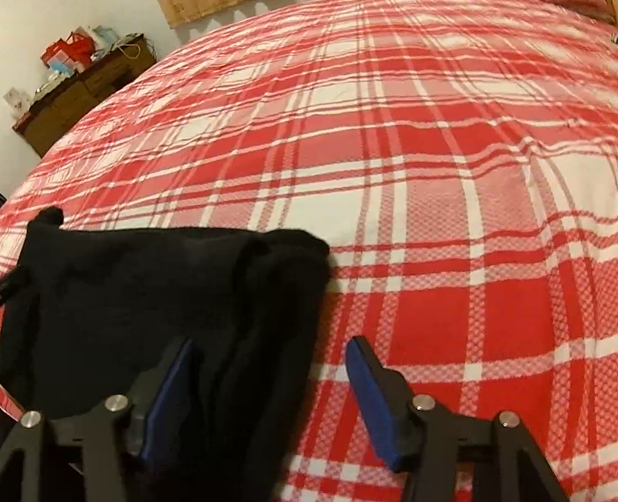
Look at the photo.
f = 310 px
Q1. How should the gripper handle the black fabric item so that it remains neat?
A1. It should grasp the layers together gently and lift them slowly to keep the fabric from unfolding.

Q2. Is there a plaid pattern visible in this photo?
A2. Yes, there is.

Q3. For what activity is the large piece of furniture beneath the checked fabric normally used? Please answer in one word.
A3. Sleeping

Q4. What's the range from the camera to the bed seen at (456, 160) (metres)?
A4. 0.171 meters

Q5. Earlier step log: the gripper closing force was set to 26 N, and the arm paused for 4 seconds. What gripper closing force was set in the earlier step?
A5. The gripper closing force was set to 26 N.

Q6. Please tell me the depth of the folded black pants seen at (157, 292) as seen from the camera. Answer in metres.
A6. 0.139 meters

